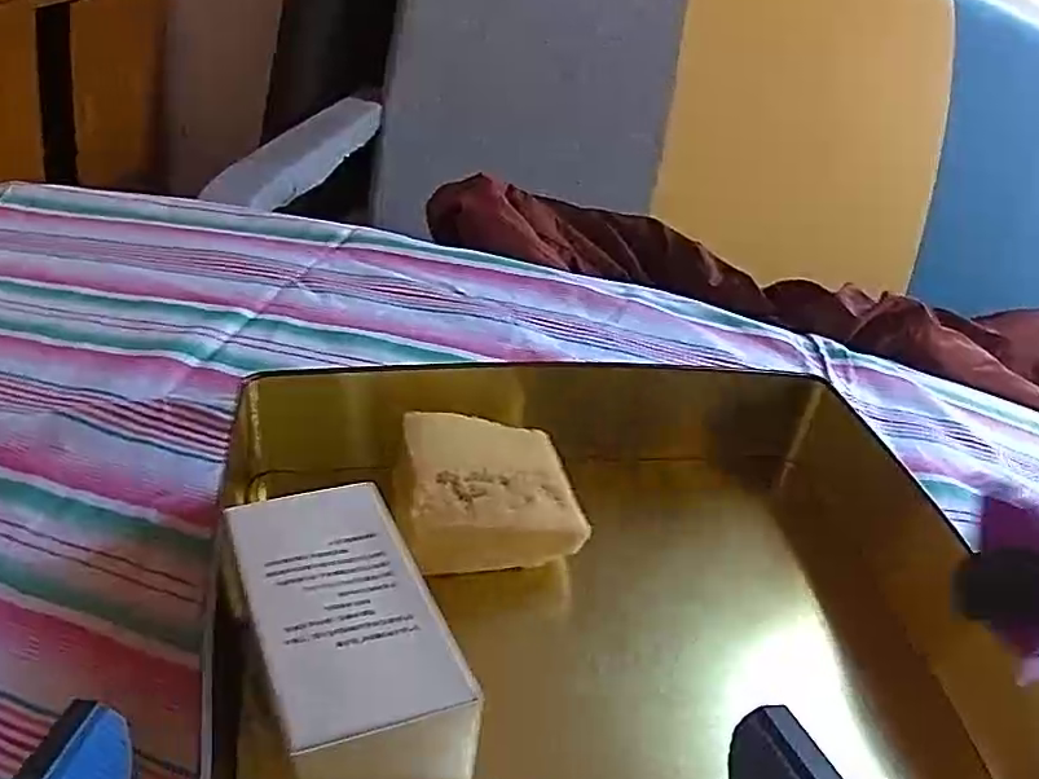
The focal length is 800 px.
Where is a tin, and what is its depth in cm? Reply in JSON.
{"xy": [885, 548], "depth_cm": 30.0}
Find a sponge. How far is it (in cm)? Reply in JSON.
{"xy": [492, 491], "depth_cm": 29.5}
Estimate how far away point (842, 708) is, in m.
0.257
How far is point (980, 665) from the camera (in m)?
0.242
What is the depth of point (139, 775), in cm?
22.0
